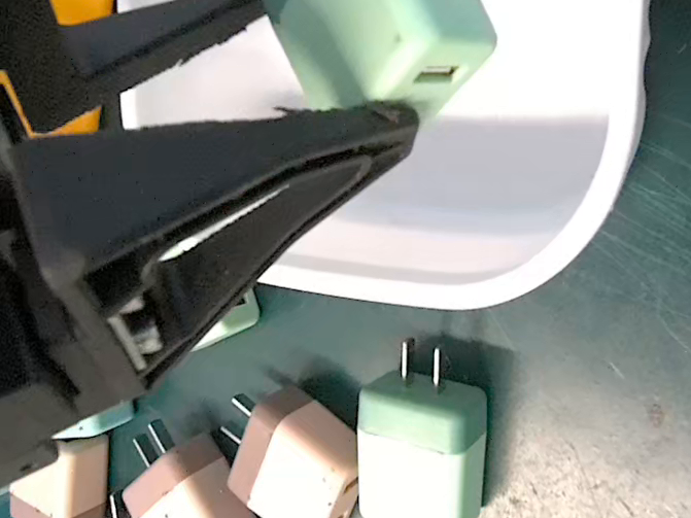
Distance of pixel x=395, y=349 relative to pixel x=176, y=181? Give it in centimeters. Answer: 15.4 cm
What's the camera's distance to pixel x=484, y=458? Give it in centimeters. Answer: 24.5 cm
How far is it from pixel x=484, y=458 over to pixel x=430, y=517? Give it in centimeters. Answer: 2.9 cm
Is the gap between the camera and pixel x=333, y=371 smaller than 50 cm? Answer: Yep
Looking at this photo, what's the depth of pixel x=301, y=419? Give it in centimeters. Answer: 26.9 cm
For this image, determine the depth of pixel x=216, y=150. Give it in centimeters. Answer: 12.9 cm
